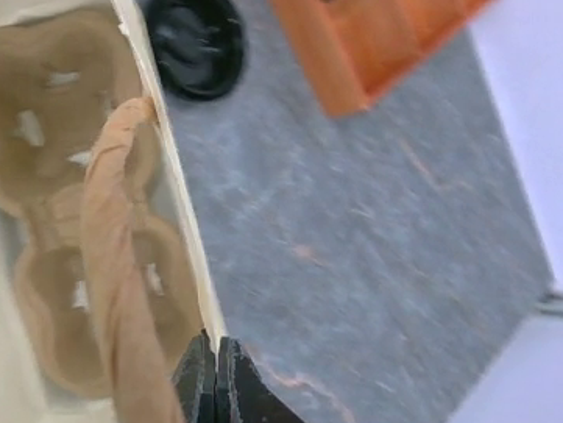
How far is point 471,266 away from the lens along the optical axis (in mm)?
691

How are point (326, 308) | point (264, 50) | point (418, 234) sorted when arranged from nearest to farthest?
point (264, 50)
point (326, 308)
point (418, 234)

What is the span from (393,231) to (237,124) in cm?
20.6

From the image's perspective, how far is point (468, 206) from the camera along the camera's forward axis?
2.267 feet

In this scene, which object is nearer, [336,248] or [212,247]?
[212,247]

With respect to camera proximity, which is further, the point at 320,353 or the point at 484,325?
the point at 484,325

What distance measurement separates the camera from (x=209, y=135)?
1.577 ft

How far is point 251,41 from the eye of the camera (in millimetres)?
511

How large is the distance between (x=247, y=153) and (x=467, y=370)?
0.37 meters

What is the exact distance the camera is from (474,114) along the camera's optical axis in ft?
2.30

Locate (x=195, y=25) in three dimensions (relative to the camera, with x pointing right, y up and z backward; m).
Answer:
(-0.066, 0.141, -0.470)

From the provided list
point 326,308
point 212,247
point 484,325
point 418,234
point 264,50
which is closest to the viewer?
point 212,247

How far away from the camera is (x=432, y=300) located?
0.65 m

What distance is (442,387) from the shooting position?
65.3cm

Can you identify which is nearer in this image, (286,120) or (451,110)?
(286,120)

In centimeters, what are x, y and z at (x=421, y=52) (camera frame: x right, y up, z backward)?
(12.6, 14.4, -57.8)

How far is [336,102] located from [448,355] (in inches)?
12.00

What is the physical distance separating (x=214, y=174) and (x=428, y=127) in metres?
0.27

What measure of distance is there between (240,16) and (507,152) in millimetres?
390

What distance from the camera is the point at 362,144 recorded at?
589 mm

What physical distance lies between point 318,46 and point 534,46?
0.954 ft

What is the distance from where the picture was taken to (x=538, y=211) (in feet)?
2.55

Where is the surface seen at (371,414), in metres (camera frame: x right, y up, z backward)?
(0.087, -0.196, -0.585)
